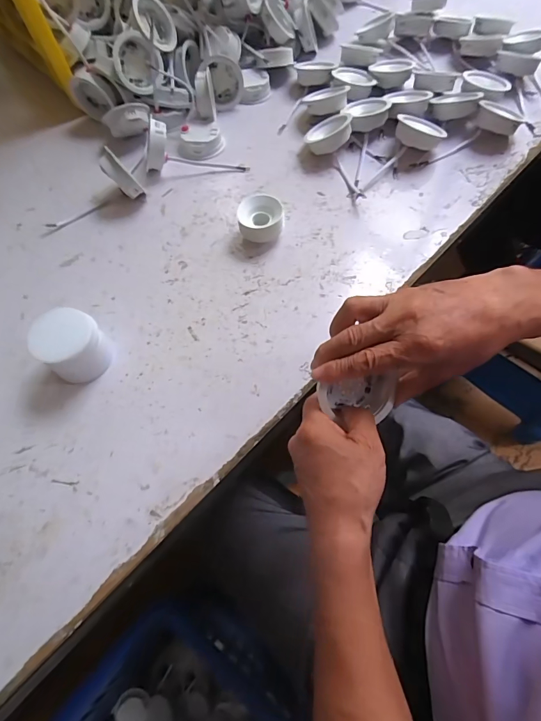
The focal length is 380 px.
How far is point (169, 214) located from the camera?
53.2 cm

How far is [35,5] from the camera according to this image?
529mm

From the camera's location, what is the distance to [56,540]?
1.137 feet

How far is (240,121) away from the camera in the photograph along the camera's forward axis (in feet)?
2.01

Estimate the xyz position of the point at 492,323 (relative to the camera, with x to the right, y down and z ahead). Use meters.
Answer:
(0.154, -0.026, 0.263)

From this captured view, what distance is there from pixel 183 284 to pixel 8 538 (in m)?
0.32

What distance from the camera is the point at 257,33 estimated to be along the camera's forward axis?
0.68 meters

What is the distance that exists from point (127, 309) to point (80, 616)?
31.0cm

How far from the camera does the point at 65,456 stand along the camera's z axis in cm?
38.0

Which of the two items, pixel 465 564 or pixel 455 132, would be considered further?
pixel 455 132

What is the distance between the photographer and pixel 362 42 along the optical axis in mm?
683

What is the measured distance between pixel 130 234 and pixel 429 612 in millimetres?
539

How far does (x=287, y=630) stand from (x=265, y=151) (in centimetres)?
65.0

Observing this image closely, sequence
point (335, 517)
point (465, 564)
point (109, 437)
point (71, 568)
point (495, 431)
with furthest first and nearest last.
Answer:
point (495, 431) → point (109, 437) → point (71, 568) → point (465, 564) → point (335, 517)

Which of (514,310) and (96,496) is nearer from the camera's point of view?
(514,310)

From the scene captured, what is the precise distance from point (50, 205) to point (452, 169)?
581 millimetres

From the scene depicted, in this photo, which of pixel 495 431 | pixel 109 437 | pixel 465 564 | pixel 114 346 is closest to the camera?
pixel 465 564

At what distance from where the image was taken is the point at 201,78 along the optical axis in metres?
0.56

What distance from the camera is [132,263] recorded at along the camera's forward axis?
1.612 ft

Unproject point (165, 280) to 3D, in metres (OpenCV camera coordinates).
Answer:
(-0.133, -0.101, 0.478)

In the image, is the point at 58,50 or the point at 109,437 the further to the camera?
the point at 58,50

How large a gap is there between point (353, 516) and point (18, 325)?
0.44 metres

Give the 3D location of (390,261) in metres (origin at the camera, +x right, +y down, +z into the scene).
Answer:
(0.150, -0.124, 0.473)
